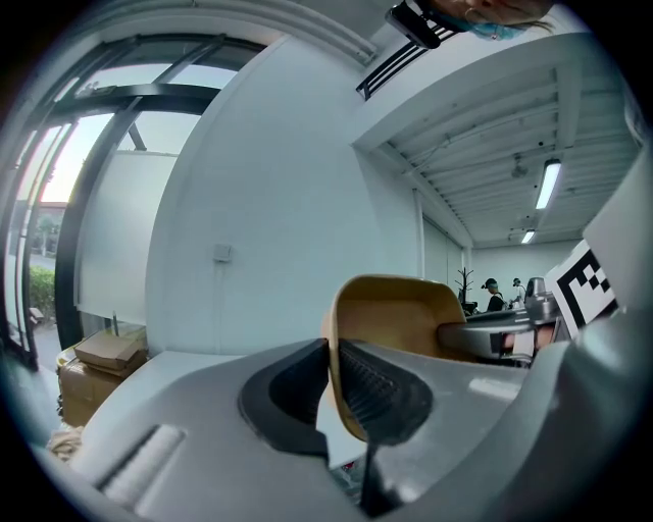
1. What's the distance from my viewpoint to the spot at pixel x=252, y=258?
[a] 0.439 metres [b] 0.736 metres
[b] 0.736 metres
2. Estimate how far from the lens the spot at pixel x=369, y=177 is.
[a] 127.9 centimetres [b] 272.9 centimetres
[a] 127.9 centimetres
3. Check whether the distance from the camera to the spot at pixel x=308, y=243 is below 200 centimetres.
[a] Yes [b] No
[a] Yes
